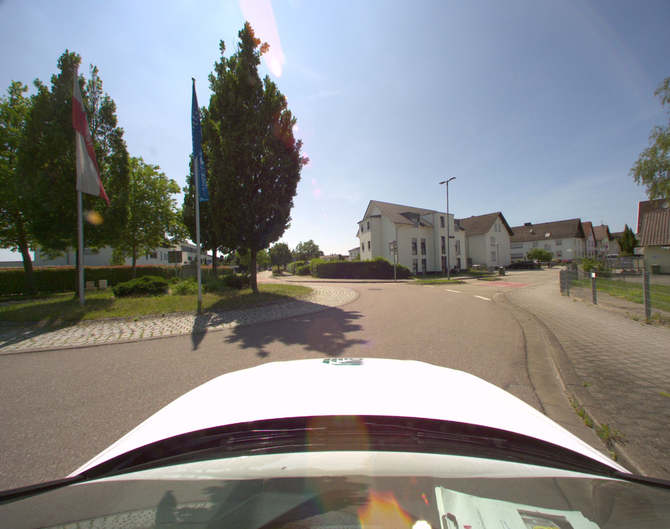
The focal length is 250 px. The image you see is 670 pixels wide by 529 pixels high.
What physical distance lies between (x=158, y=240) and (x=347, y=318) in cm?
2733

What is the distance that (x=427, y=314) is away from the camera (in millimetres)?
7096

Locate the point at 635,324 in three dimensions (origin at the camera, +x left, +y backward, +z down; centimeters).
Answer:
(-651, -553, 133)

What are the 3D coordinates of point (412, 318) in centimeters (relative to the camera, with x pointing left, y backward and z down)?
(-194, -669, 146)

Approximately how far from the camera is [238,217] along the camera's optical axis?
9755 mm

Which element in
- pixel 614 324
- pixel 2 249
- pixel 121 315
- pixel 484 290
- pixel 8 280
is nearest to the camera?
pixel 614 324

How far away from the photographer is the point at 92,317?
6864 millimetres

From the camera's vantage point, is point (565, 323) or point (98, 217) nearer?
point (565, 323)

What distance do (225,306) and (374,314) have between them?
4.79 meters

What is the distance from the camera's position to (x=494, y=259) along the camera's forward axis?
4648 cm

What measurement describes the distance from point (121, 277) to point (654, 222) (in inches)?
2348

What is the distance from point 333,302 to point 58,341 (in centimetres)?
706

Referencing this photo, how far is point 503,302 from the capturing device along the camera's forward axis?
9447 mm

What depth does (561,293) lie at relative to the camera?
447 inches

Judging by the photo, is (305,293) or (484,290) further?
(484,290)

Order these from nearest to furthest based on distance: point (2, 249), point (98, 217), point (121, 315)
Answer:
point (121, 315) → point (98, 217) → point (2, 249)

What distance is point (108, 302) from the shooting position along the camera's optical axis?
860 cm

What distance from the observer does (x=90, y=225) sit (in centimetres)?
981

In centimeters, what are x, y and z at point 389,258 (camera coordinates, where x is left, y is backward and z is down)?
(-673, -3358, -64)

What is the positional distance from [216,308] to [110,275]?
30767mm

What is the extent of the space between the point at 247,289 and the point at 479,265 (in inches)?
1701

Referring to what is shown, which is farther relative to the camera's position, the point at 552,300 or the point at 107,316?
the point at 552,300

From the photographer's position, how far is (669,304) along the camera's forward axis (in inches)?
211
